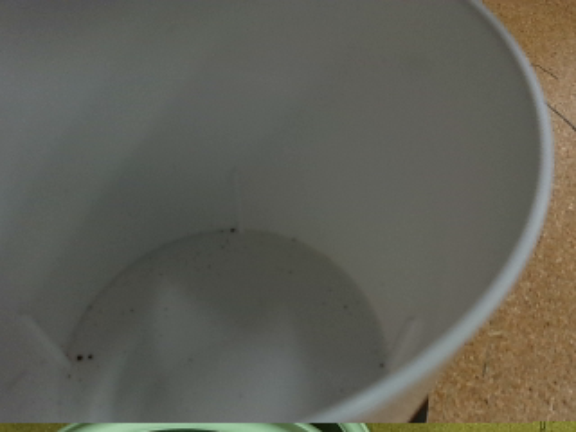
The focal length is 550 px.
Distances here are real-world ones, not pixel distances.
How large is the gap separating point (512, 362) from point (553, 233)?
0.238ft

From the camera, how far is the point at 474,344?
8.33 inches

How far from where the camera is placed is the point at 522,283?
0.231 m

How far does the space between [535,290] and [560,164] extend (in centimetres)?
8.4

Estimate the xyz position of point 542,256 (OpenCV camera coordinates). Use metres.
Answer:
(0.107, 0.018, 0.241)

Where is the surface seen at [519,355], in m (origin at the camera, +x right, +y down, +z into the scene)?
(0.084, 0.053, 0.209)

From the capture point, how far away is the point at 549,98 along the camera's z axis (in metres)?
0.316

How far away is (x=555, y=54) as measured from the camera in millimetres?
344

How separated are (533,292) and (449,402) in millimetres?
64

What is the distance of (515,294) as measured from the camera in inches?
8.96

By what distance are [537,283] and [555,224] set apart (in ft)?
0.122

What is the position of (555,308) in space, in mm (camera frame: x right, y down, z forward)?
(104, 38, 223)

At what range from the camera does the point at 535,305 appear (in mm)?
224

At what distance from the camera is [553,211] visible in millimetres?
258

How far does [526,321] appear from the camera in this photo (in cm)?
21.9

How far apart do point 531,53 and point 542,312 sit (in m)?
0.192

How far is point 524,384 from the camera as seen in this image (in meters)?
0.202
